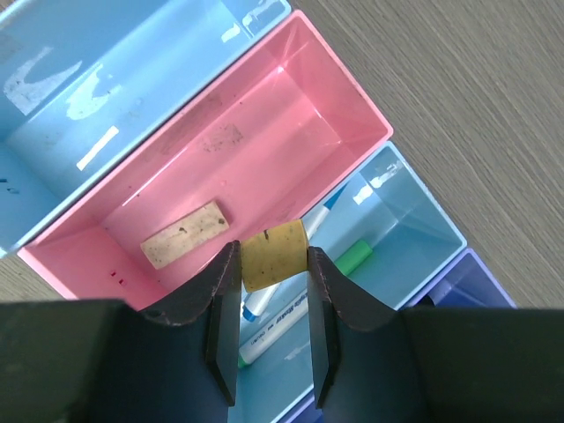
(1) Tell me how far into the scene the point at (243,374) sits, measured from the camera.
Solution: 23.6 cm
(2) What's the distance from my viewpoint to the point at (167,293)?
Solution: 23.0 cm
(3) Depth to the point at (33,262), please.
Solution: 14.8 cm
(4) what depth is the point at (149,241) at
Solution: 21.4 cm
(5) How far off is the point at (218,48) from whoever took this picture?
Solution: 21.7 cm
